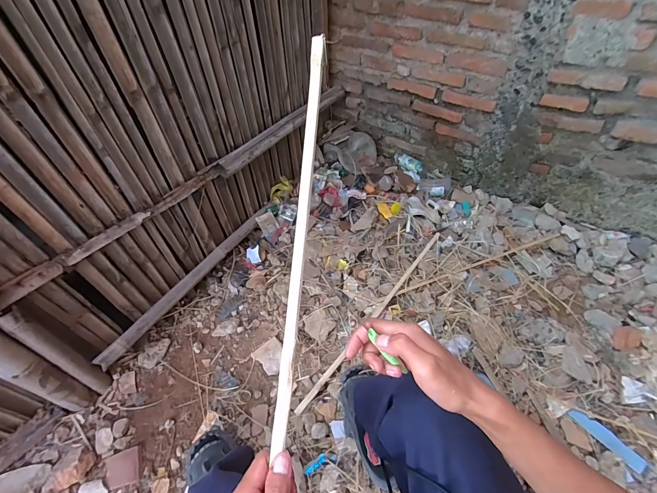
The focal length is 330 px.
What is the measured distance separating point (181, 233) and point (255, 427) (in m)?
0.658

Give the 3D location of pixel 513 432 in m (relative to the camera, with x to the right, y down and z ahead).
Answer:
(0.184, 0.184, 0.327)

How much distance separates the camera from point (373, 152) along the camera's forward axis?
1.652 metres

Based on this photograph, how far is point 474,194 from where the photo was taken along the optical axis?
1.528 metres

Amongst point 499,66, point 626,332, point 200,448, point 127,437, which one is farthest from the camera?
point 499,66

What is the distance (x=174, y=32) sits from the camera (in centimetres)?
87.0

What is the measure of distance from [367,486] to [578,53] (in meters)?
1.465

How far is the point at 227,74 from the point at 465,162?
3.492 feet

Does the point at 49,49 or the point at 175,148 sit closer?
the point at 49,49

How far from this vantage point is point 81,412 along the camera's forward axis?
994mm

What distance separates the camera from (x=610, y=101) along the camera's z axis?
1.156 m

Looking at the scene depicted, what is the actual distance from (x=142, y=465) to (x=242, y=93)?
1166 mm

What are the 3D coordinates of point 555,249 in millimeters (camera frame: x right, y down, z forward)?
(930, 12, 1350)

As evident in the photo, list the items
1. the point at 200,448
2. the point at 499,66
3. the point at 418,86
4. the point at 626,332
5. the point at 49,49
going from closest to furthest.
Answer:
1. the point at 49,49
2. the point at 200,448
3. the point at 626,332
4. the point at 499,66
5. the point at 418,86

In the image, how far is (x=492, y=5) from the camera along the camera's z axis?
1113 millimetres

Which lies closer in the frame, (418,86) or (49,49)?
(49,49)

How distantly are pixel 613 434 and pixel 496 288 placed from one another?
1.665 ft

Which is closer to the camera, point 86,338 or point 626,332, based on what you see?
point 86,338

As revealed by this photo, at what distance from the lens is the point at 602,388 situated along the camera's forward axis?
98.4 centimetres

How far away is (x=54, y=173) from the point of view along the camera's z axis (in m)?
0.765

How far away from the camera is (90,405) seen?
39.53 inches

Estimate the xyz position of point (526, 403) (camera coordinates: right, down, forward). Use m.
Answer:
(0.577, 0.455, 0.957)

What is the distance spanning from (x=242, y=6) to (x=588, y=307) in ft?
5.100
